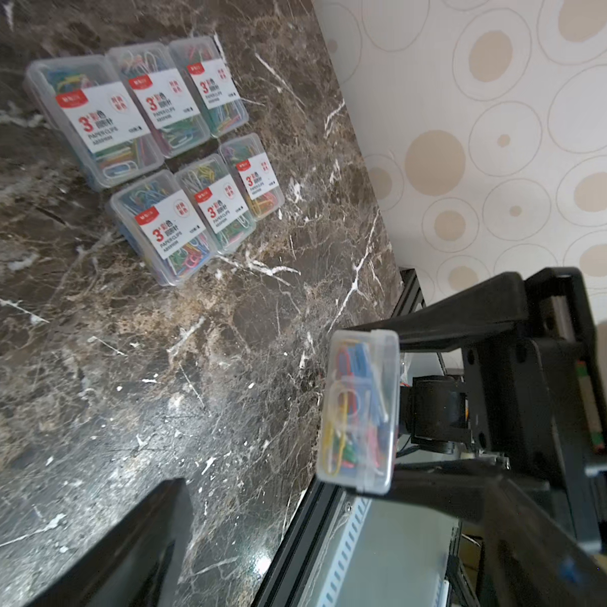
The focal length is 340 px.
the marble side relative to gripper (left/right) ... left
gripper approach offset of the marble ... 4.0 inches
